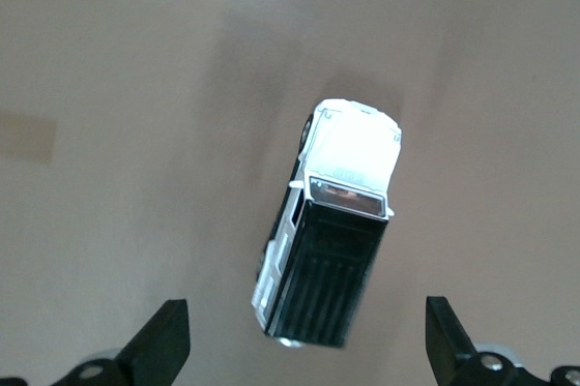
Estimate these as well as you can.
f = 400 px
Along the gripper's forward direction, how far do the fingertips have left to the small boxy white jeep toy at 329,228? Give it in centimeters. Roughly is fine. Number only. 2
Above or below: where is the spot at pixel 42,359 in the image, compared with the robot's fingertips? below
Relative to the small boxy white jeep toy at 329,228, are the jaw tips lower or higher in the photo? lower
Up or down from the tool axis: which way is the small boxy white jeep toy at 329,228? up
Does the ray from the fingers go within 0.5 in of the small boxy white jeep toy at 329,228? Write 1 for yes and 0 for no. 0
